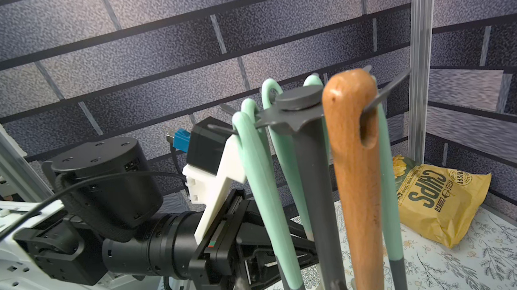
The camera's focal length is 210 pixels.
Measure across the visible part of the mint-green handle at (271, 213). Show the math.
Actual size: about 11.0 cm
Opposite edges: (239, 112), (296, 289)
Size in pixels = sqrt((296 - 239)^2 + (289 - 112)^2) = 186 px
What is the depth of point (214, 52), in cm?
48.5
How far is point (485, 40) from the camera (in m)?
0.451
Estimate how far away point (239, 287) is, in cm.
8.8
